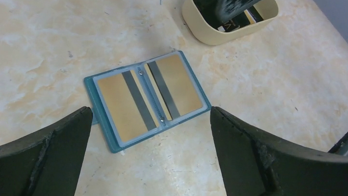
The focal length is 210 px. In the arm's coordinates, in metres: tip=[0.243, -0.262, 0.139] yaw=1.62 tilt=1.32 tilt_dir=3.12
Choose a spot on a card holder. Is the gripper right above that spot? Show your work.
Card holder: pixel (106, 126)
Where the gripper would land: (124, 140)
Gap right in the picture ~ -0.022 m
Gap up in the picture ~ 0.016 m
Picture right, in the arm's axes = (cos(yaw), sin(yaw)) = (cos(1.62), sin(1.62)) = (-0.049, 0.999)
Picture up, in the arm's axes = (-sin(yaw), cos(yaw)) = (-0.999, -0.049)
Move = gap right * picture right + gap up * picture up = -0.022 * (-0.049, 0.999) + 0.016 * (-0.999, -0.049) = (-0.015, -0.023) m
New position = tip + move = (0.243, -0.262) + (-0.015, -0.023) = (0.228, -0.285) m
Length of the move = sqrt((-0.015)**2 + (-0.023)**2) = 0.027 m
Lined up (within 0.02 m)? 0.027 >= 0.02, so no
